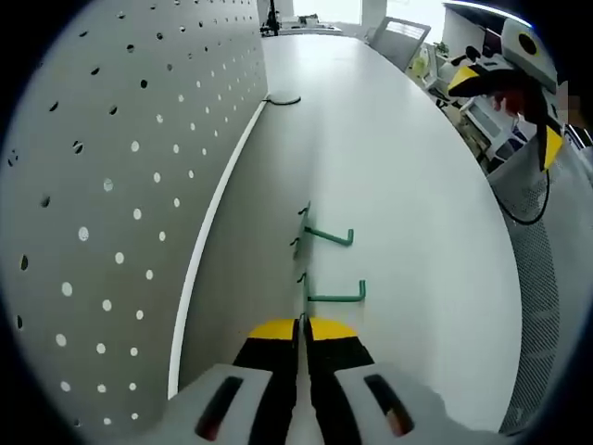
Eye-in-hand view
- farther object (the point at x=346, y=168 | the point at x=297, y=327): the point at x=346, y=168
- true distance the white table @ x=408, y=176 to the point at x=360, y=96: 20.2 cm
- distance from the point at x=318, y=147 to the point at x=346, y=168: 4.2 cm
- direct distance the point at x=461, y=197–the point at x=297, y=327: 22.5 cm
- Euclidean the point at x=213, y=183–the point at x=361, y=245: 13.9 cm
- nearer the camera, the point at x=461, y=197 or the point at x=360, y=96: the point at x=461, y=197
